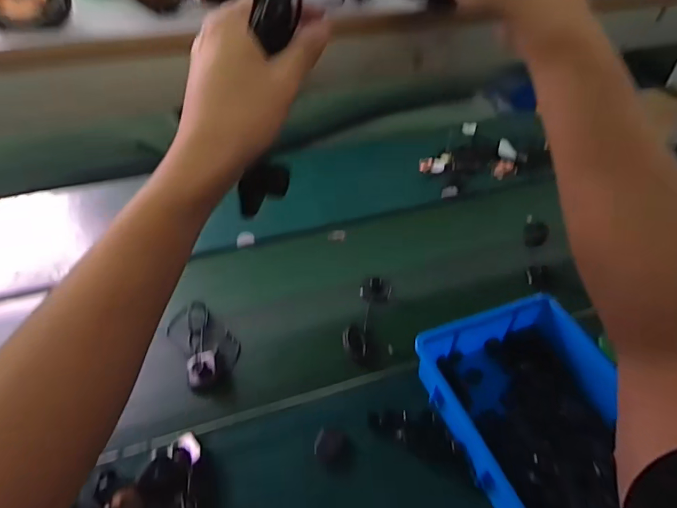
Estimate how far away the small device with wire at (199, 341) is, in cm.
78.7
